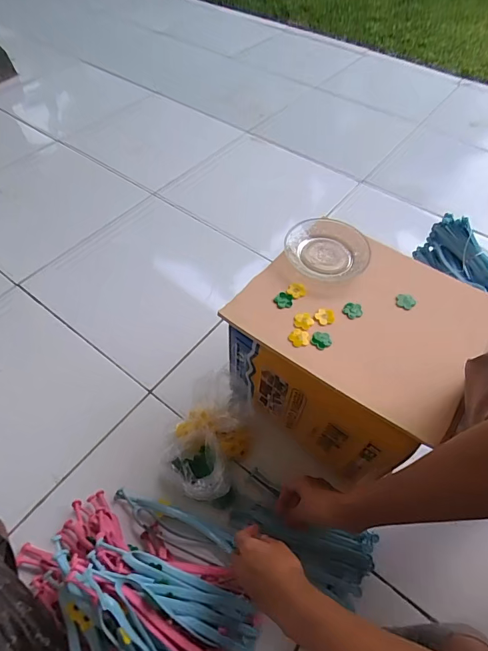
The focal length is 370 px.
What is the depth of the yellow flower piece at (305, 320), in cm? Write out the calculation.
Edges: (293, 321), (314, 321)
Actual size ≈ 2.6 cm
Size in the image = 314 - 293 = 21 px
Distance = focal length · actual size / size in the image = 370 · 2.6 / 21 = 45.8 cm
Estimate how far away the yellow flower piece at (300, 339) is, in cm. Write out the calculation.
Edges: (288, 338), (310, 338)
Actual size ≈ 2.6 cm
Size in the image = 310 - 288 = 22 px
Distance = focal length · actual size / size in the image = 370 · 2.6 / 22 = 43.7 cm
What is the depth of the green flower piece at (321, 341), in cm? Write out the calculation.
Edges: (310, 341), (332, 341)
Actual size ≈ 2.6 cm
Size in the image = 332 - 310 = 22 px
Distance = focal length · actual size / size in the image = 370 · 2.6 / 22 = 43.7 cm
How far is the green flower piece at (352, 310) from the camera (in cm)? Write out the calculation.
Edges: (341, 311), (362, 311)
Actual size ≈ 2.6 cm
Size in the image = 362 - 341 = 21 px
Distance = focal length · actual size / size in the image = 370 · 2.6 / 21 = 45.8 cm
